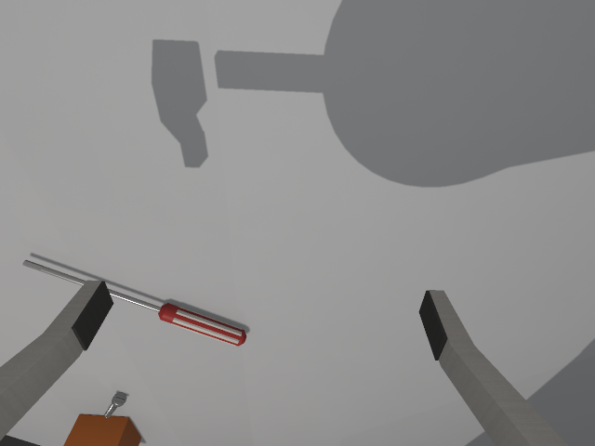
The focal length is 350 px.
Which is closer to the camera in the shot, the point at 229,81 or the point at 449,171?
the point at 229,81

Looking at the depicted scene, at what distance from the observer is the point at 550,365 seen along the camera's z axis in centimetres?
26.2

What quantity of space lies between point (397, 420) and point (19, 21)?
1.260 feet

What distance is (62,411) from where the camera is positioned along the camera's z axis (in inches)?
13.74

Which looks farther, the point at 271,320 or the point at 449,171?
the point at 271,320

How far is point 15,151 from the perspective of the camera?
0.553 ft

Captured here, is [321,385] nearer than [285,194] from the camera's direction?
No

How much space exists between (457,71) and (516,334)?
19.2 centimetres

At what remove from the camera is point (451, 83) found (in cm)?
14.1

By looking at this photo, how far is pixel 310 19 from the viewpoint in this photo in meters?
0.13

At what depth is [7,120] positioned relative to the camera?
0.16 metres

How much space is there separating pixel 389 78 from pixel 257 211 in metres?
0.09

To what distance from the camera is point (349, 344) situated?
25.6 cm

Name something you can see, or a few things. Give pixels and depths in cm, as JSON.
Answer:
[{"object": "screwdriver", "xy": [169, 313], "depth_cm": 22.7}, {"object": "bolt", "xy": [116, 401], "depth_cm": 31.0}]

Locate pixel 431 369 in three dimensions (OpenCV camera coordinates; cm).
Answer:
(10.4, 11.4, 27.2)

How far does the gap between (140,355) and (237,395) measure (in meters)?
0.09

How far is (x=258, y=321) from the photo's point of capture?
0.24 m

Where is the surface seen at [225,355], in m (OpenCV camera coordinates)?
(-0.056, 0.103, 0.273)
